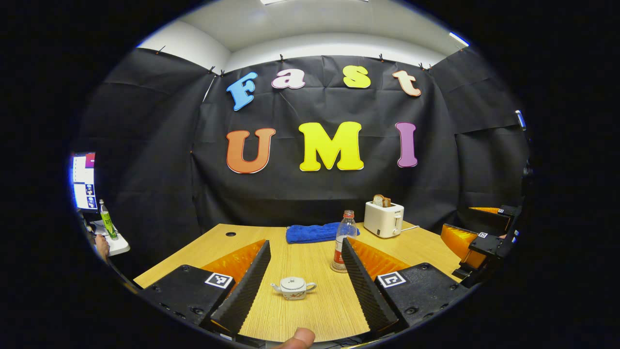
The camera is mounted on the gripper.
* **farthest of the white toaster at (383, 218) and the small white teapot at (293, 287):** The white toaster
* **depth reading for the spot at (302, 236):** 0.622 metres
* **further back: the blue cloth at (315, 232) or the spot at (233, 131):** The spot at (233, 131)
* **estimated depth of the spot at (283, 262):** 0.445 metres
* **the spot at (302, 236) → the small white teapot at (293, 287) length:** 0.389 metres
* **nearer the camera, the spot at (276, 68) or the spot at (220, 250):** The spot at (220, 250)
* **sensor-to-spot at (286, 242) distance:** 0.607 metres
